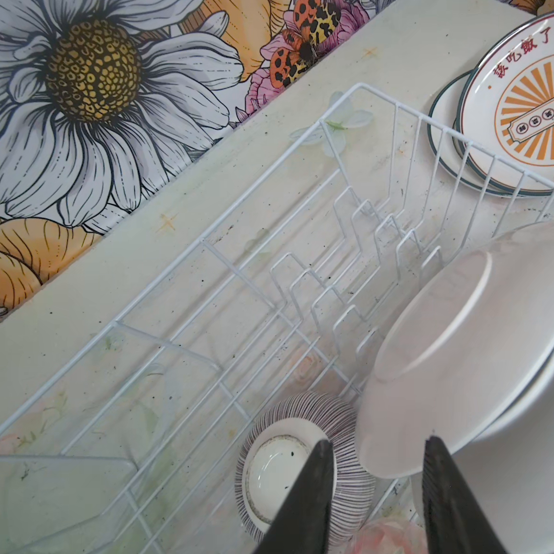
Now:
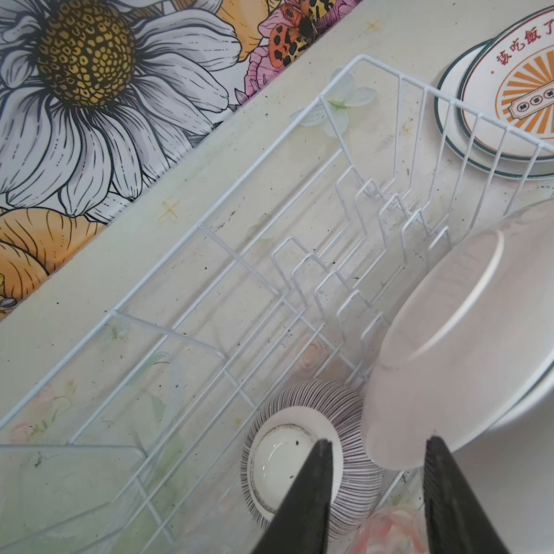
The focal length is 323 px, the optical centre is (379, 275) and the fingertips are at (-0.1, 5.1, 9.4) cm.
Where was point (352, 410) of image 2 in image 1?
[346, 422]
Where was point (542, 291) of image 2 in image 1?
[526, 310]
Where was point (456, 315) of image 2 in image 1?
[447, 330]
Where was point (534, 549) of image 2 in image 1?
[524, 550]
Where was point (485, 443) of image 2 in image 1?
[472, 453]
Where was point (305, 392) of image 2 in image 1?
[300, 404]
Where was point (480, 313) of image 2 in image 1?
[469, 328]
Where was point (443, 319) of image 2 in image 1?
[435, 333]
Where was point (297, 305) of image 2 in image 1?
[293, 319]
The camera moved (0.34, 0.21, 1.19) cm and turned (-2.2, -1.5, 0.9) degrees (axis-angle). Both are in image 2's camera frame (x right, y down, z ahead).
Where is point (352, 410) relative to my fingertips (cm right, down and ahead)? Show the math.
Match in image 1: (346, 422)
Lens distortion: small
Corrected for the turn = (346, 422) rotated by (2.2, 1.5, -0.9) degrees = (357, 407)
Parallax in x = 357 - 352 = 5 px, too small to triangulate
Depth ≈ 24.5 cm
Right of the camera ≈ -2.0 cm
Down from the camera ≈ 9.6 cm
From the fingertips = (right, down, depth) - fingertips = (-2.0, 9.6, 24.5) - (-0.1, 5.1, 9.4) = (-1.9, 4.5, 15.1) cm
Would the fingertips close on that exact spot? no
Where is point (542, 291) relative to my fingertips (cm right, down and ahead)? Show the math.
Match in image 1: (526, 310)
Lens distortion: small
Corrected for the turn = (526, 310) rotated by (2.2, 1.5, -0.9) degrees = (536, 295)
Parallax in x = 536 - 542 = -6 px, too small to triangulate
Depth ≈ 14.1 cm
Right of the camera = (x - centre x) × depth / focal length = (542 - 379) × 14.1 / 323 = 7.1 cm
Down from the camera = (y - centre y) × depth / focal length = (291 - 275) × 14.1 / 323 = 0.7 cm
From the fingertips = (right, down, depth) - fingertips = (7.1, 0.7, 14.1) - (-0.1, 5.1, 9.4) = (7.2, -4.4, 4.7) cm
Would the fingertips close on that exact spot? no
